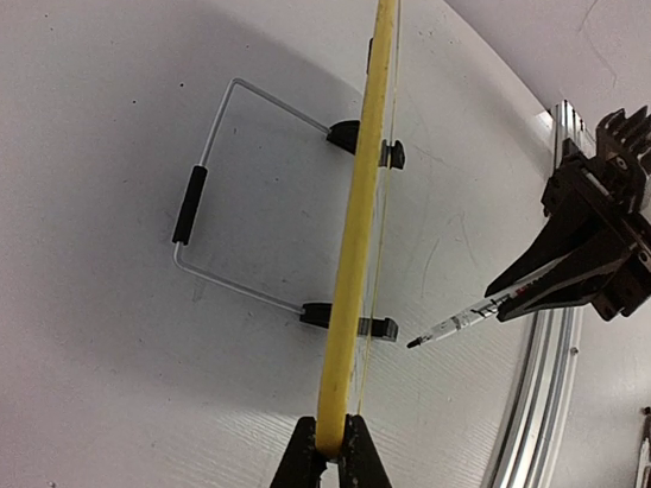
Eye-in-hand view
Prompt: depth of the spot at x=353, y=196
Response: about 0.090 metres

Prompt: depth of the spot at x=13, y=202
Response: about 0.207 metres

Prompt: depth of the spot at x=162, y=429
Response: about 0.217 metres

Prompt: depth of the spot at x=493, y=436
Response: about 0.342 metres

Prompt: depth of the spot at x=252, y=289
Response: about 0.275 metres

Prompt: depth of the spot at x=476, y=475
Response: about 0.319 metres

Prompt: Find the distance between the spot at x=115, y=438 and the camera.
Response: about 0.202 metres

